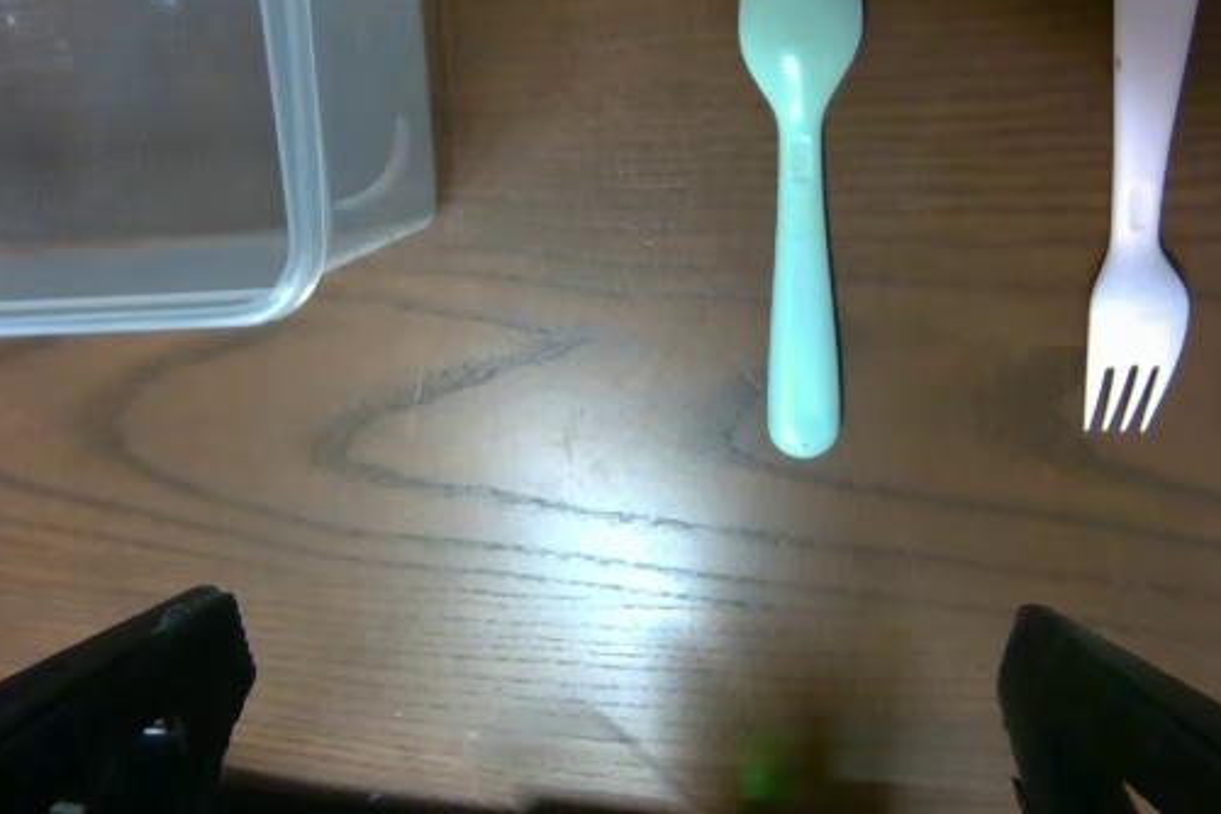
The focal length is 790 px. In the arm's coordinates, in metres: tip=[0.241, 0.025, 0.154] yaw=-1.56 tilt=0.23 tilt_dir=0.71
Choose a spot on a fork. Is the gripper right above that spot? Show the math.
Fork: at (1141, 293)
Spot straight below the gripper: (693, 354)
Offset right in the image ≈ 0.125 m
Offset up in the image ≈ 0.026 m
Image right, in the arm's axes = (cos(yaw), sin(yaw)) = (cos(-1.56), sin(-1.56)) = (0.011, -1.000)
Image up, in the arm's axes = (-sin(yaw), cos(yaw)) = (1.000, 0.011)
Move = offset right × image right + offset up × image up = 0.125 × (0.011, -1.000) + 0.026 × (1.000, 0.011) = (0.027, -0.125) m
New position = tip + move = (0.241, 0.025) + (0.027, -0.125) = (0.268, -0.100) m
Length of the move = √(0.027² + (-0.125)²) = 0.128 m
Lined up (within 0.02 m)? 0.128 ≥ 0.02, so no
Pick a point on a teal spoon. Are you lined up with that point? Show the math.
Teal spoon: at (800, 6)
Spot straight below the gripper: (693, 354)
Offset right in the image ≈ 0.026 m
Offset up in the image ≈ 0.101 m
Image right, in the arm's axes = (cos(yaw), sin(yaw)) = (cos(-1.56), sin(-1.56)) = (0.011, -1.000)
Image up, in the arm's axes = (-sin(yaw), cos(yaw)) = (1.000, 0.011)
Move = offset right × image right + offset up × image up = 0.026 × (0.011, -1.000) + 0.101 × (1.000, 0.011) = (0.101, -0.025) m
New position = tip + move = (0.241, 0.025) + (0.101, -0.025) = (0.342, 0.000) m
Length of the move = √(0.101² + (-0.025)²) = 0.104 m
Lined up (within 0.02 m)? 0.104 ≥ 0.02, so no
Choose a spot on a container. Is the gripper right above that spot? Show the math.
Container: at (135, 103)
Spot straight below the gripper: (693, 354)
Offset right in the image ≈ -0.190 m
Offset up in the image ≈ 0.078 m
Image right, in the arm's axes = (cos(yaw), sin(yaw)) = (cos(-1.56), sin(-1.56)) = (0.011, -1.000)
Image up, in the arm's axes = (-sin(yaw), cos(yaw)) = (1.000, 0.011)
Move = offset right × image right + offset up × image up = -0.190 × (0.011, -1.000) + 0.078 × (1.000, 0.011) = (0.076, 0.191) m
New position = tip + move = (0.241, 0.025) + (0.076, 0.191) = (0.317, 0.216) m
Length of the move = √(0.076² + 0.191²) = 0.206 m
Lined up (within 0.02 m)? 0.206 ≥ 0.02, so no
